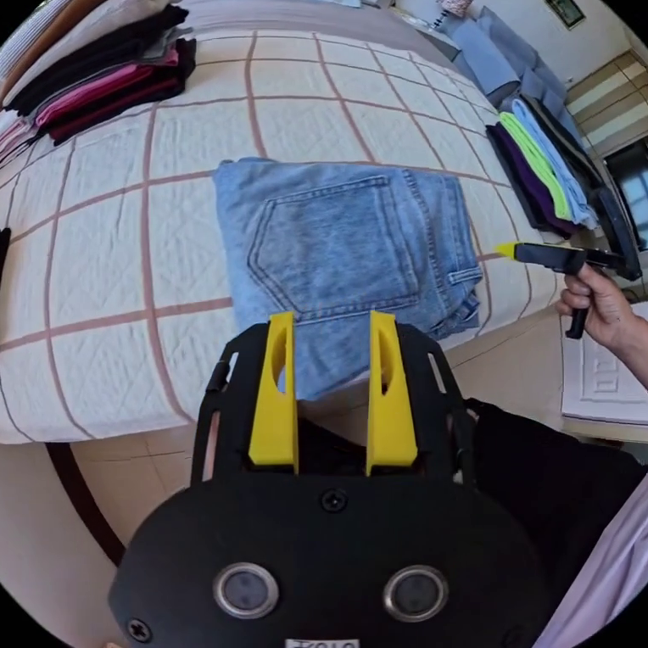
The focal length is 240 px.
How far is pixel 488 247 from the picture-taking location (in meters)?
0.473

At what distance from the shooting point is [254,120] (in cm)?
36.1

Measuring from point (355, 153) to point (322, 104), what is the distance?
0.175 meters

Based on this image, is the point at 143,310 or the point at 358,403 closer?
the point at 143,310

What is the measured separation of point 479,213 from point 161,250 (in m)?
0.684

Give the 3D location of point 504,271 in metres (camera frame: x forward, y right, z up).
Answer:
(0.482, 0.448, 0.126)

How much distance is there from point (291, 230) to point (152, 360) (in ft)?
0.884

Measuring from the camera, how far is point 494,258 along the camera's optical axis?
0.474m

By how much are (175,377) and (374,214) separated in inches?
14.65

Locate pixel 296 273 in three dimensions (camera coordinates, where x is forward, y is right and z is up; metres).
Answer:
(0.302, -0.036, 0.065)

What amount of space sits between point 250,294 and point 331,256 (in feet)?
0.387

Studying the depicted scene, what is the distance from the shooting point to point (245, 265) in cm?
29.4

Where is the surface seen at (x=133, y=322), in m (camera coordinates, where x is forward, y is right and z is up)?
(0.281, -0.277, 0.000)

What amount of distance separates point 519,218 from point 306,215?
0.706 meters

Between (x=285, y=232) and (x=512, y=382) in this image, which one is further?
(x=512, y=382)

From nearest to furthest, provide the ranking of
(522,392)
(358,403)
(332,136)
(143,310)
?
1. (143,310)
2. (332,136)
3. (358,403)
4. (522,392)

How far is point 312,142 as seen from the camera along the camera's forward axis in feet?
1.264

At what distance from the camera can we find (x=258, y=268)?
293 millimetres

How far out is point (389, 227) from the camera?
1.075 feet

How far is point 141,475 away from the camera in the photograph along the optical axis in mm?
824

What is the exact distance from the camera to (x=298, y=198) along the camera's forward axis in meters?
0.293

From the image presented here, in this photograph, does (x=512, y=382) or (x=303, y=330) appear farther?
(x=512, y=382)

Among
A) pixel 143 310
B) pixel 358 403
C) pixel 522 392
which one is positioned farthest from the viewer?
pixel 522 392
